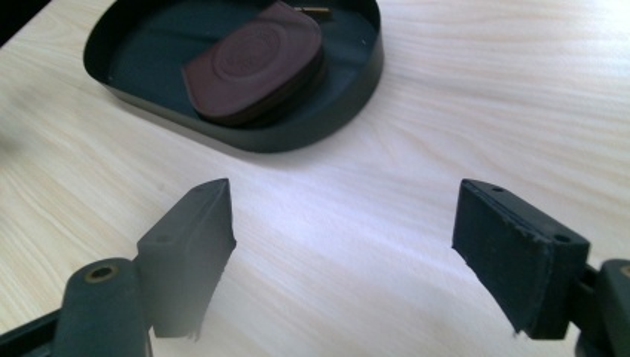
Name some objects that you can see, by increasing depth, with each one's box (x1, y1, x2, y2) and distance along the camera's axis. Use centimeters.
1. brown leather pouch: [183, 1, 325, 126]; 22.5 cm
2. dark green oval tray: [83, 0, 383, 153]; 33.3 cm

